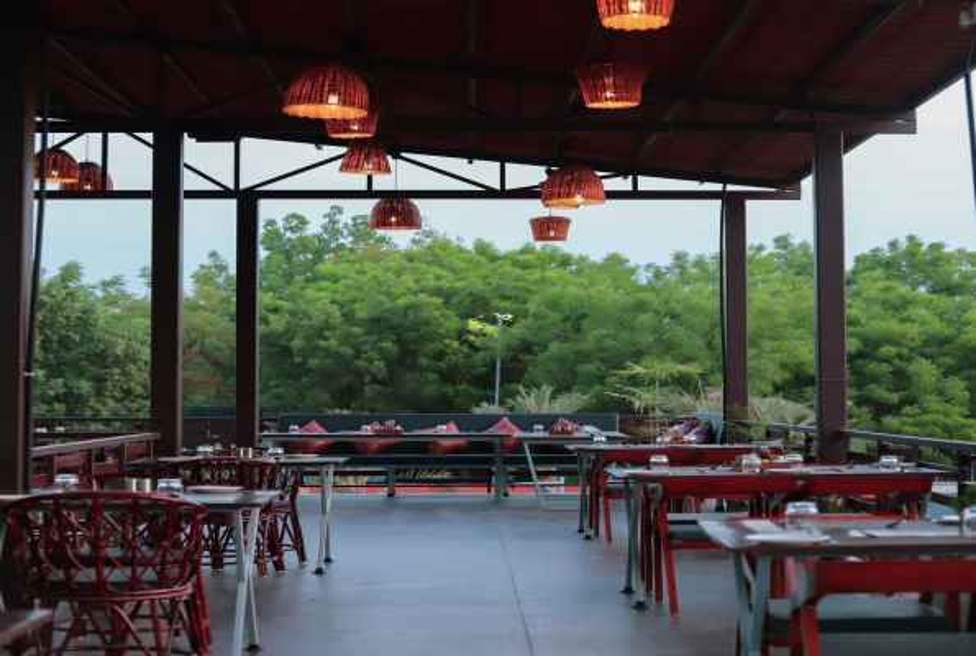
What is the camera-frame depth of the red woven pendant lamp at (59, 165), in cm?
823.4
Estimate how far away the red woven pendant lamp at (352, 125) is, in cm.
715.2
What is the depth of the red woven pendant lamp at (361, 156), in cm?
761.3
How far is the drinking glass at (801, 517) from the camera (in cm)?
347.2
